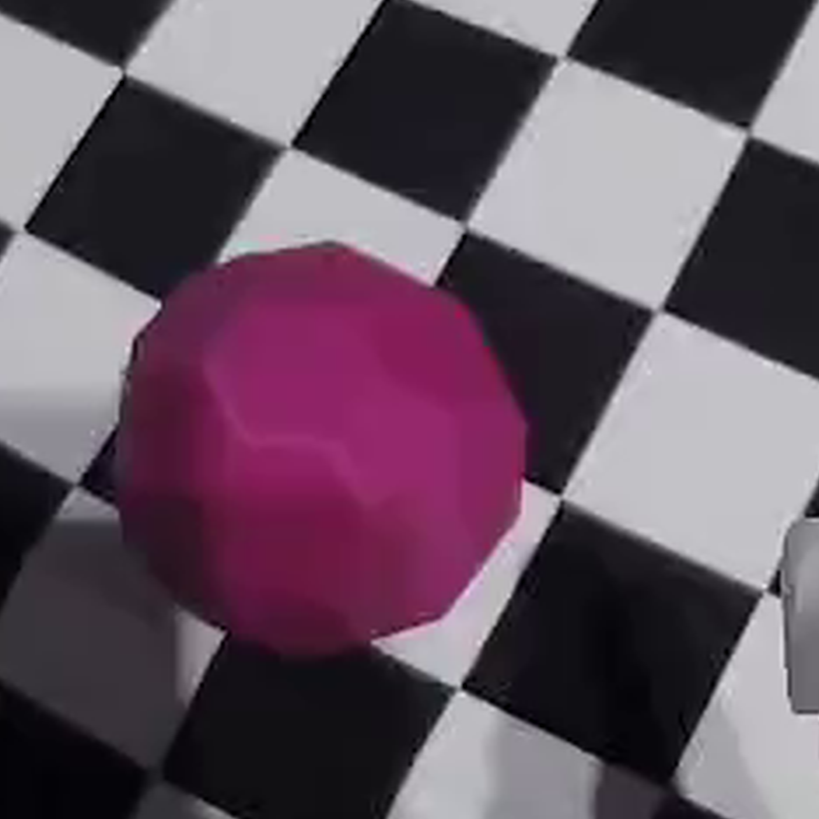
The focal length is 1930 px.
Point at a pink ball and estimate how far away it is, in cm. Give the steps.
Pixel: (323, 435)
Edge pixels: (132, 365), (495, 538)
Span in the image = √((495 - 132)² + (538 - 365)²) = 402 px
Actual span ≈ 3.2 cm
Depth = focal length · actual span / span in the image = 1930 · 3.2 / 402 = 15.4 cm
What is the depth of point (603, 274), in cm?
18.2
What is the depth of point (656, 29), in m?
0.194
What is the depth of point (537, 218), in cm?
18.5
